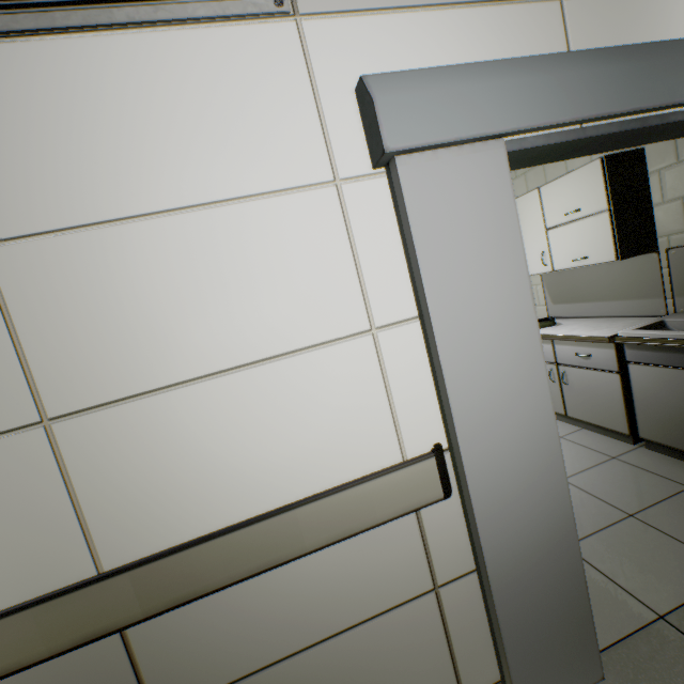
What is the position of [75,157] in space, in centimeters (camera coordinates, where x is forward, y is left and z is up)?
(95, 74, 51)

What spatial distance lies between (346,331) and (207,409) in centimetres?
50

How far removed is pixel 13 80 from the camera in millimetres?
904

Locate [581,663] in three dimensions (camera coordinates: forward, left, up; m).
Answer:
(1.35, -0.95, -1.27)

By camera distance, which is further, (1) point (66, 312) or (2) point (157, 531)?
(2) point (157, 531)

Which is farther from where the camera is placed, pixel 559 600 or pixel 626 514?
pixel 626 514

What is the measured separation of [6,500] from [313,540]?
2.89 feet

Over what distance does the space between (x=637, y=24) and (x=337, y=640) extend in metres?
2.59

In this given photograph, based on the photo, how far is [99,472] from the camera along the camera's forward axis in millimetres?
1004

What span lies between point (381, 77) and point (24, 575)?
1785 mm

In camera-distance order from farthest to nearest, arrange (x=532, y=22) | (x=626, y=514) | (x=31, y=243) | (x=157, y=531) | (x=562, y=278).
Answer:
1. (x=562, y=278)
2. (x=626, y=514)
3. (x=532, y=22)
4. (x=157, y=531)
5. (x=31, y=243)

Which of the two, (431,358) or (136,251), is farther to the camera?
(431,358)

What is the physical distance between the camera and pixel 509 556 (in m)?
1.25

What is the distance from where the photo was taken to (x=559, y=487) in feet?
4.20

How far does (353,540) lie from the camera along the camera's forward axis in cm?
120

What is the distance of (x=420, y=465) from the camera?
118 cm

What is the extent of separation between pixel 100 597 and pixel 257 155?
4.51 feet

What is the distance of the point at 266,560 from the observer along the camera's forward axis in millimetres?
1077

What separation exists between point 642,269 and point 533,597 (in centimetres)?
289

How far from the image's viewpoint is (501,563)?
4.07 feet

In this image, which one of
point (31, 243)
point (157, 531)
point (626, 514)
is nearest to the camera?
point (31, 243)

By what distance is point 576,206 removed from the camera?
286 centimetres

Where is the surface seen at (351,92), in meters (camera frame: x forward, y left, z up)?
(1.11, -0.03, 0.81)
